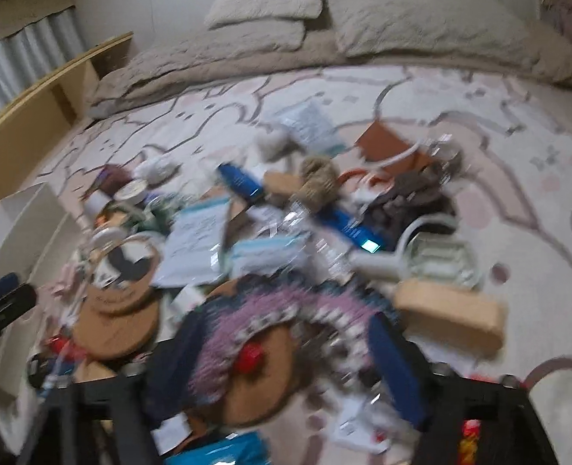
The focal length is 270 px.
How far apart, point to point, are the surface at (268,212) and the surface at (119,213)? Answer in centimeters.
Just about 22.0 centimeters.
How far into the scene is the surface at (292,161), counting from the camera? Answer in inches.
The camera is 13.4 inches from the surface at (292,161).
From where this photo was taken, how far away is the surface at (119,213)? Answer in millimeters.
About 319 millimeters.
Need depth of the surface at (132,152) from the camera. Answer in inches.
That's 20.0 inches.
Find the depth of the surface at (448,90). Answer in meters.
The depth is 0.410 meters.
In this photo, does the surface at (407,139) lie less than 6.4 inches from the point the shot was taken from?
nope
